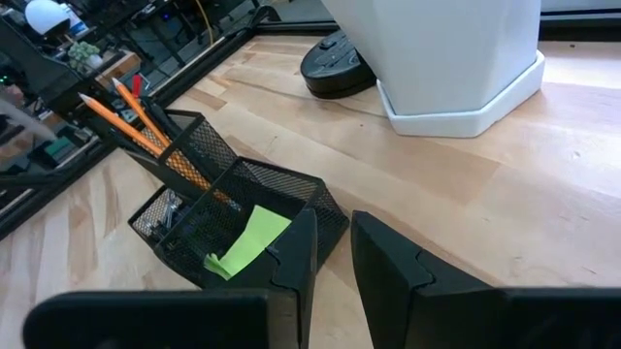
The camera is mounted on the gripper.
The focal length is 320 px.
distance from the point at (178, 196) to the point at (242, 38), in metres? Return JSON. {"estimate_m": 0.500}
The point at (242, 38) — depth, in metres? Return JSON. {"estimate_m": 0.701}
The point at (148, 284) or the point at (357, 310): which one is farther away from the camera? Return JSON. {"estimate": "point at (148, 284)"}
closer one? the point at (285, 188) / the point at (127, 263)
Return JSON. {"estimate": "point at (285, 188)"}
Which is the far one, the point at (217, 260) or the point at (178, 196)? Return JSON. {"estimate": "point at (178, 196)"}
